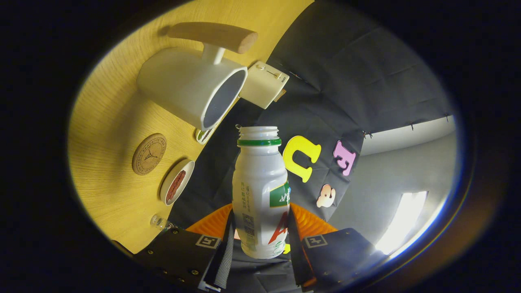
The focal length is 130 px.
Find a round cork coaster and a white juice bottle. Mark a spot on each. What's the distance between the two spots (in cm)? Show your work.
Round cork coaster: pixel (151, 149), depth ≈ 16.1 cm
White juice bottle: pixel (259, 182), depth ≈ 9.4 cm
Gap across the image ≈ 18.1 cm
Depth gap = 16.1 - 9.4 = 6.7 cm
Total distance = √(gap across the image² + depth gap²) = √(18.1² + 6.7²) = 19.3 cm
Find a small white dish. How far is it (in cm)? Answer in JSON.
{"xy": [183, 164], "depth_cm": 32.9}
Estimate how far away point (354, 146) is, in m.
0.965
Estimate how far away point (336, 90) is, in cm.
71.0
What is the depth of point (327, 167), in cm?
89.2
